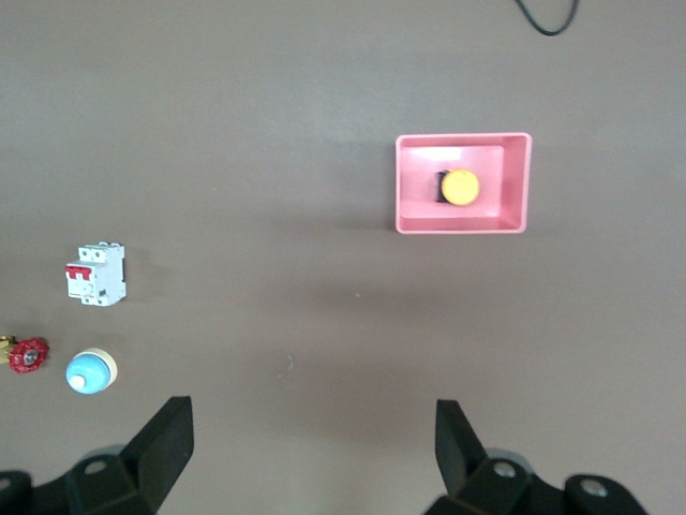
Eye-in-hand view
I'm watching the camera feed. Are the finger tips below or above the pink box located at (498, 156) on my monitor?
The finger tips appear below the pink box located at (498, 156) in the photo.

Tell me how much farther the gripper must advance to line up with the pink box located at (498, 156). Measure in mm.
371mm.

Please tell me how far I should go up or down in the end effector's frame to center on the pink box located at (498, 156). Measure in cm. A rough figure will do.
It's 15cm up in the gripper's frame.

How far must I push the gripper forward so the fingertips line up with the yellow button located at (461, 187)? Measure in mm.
That'd be 300mm.

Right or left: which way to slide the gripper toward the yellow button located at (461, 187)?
Pretty sure it's right.

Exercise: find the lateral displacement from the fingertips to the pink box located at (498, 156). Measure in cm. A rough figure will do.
21cm right, roughly.

